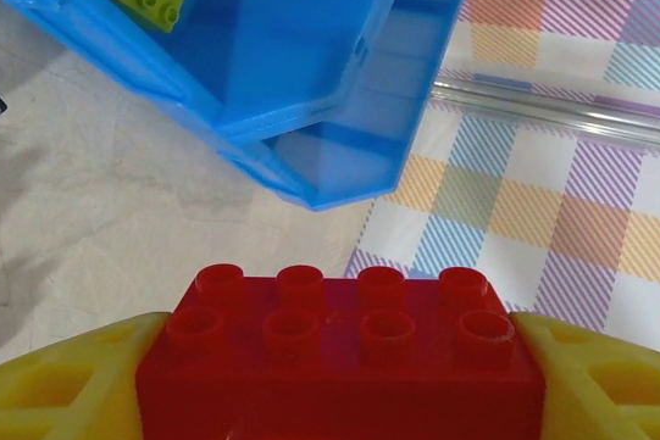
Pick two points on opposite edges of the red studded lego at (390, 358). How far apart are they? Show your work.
Physical size ≈ 6.1 cm
Endpoints: (145, 358), (530, 358)
Size in the image = 530 − 145 = 385 px
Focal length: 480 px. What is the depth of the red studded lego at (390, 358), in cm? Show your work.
Distance = focal length × physical size ÷ size in the image = 480 × 6.1 ÷ 385 = 7.6 cm
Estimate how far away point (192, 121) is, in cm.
24.7
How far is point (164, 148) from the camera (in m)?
0.298
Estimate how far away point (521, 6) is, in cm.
56.6
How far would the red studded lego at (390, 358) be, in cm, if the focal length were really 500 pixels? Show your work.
Distance = focal length × physical size ÷ size in the image = 500 × 6.1 ÷ 385 = 7.9 cm
